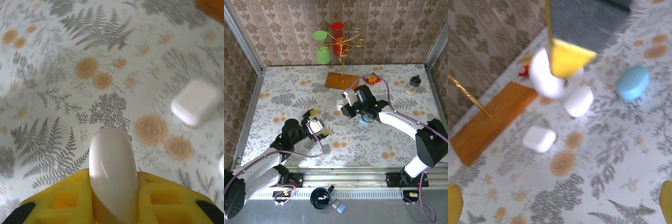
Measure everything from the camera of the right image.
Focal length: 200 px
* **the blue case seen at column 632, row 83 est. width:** 0.043 m
